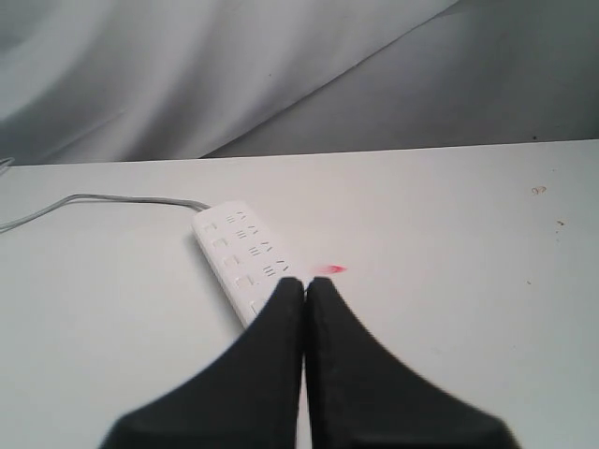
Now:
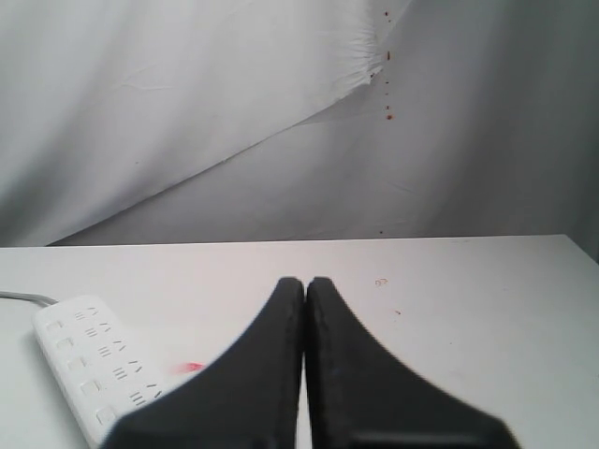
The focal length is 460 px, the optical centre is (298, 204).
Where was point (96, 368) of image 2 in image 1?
[248, 265]
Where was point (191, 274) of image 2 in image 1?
[327, 183]
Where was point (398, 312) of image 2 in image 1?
[557, 223]
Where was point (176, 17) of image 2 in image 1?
out of view
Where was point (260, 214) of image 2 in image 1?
[394, 122]
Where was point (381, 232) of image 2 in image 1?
[534, 136]
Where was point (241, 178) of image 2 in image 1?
[374, 83]
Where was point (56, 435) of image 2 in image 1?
[219, 320]
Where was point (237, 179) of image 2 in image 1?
[369, 85]
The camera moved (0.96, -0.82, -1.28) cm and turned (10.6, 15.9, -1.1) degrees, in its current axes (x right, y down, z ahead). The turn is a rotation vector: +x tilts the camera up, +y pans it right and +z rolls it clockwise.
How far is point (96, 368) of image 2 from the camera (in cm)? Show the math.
Same point in image 1: (248, 265)
Lens distortion: small
With the camera's turn undone = (248, 265) rotated by (-10.6, -15.9, 1.1) degrees = (103, 361)
Shift in x = 103 − 96 = 7 px, too small to triangulate
Estimated depth ≈ 41.8 cm
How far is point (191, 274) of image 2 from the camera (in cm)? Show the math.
Same point in image 1: (327, 183)
Lens distortion: small
With the camera's turn undone = (327, 183) rotated by (-10.6, -15.9, 1.1) degrees = (197, 269)
Shift in x = 197 − 191 = 6 px, too small to triangulate
Estimated depth ≈ 61.5 cm
